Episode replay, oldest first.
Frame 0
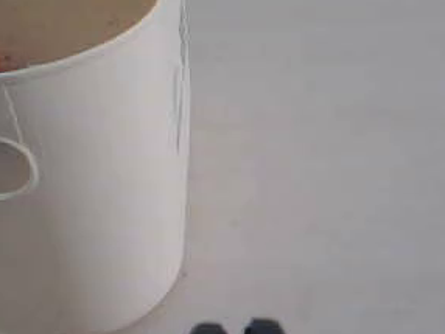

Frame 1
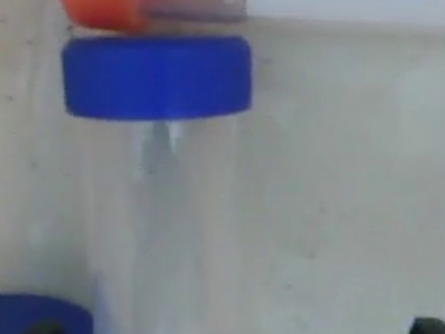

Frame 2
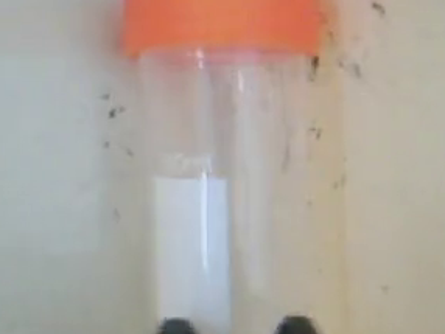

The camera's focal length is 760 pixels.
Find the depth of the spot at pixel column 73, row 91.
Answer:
119 millimetres
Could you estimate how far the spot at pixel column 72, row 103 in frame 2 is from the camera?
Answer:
119 millimetres
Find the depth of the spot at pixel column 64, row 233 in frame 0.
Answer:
298 millimetres
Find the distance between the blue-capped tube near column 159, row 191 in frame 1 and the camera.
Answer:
162 millimetres
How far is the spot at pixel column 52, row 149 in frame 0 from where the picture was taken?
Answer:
271 millimetres
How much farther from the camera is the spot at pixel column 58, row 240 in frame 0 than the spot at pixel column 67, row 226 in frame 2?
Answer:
181 millimetres
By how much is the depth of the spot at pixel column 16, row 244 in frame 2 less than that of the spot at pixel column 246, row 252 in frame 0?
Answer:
258 millimetres
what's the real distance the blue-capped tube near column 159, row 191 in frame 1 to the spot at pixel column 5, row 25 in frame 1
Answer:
47 millimetres
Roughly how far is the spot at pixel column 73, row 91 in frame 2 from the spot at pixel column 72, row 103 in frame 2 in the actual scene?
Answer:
2 millimetres
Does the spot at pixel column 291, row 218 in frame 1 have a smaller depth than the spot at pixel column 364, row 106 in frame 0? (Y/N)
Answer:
Y
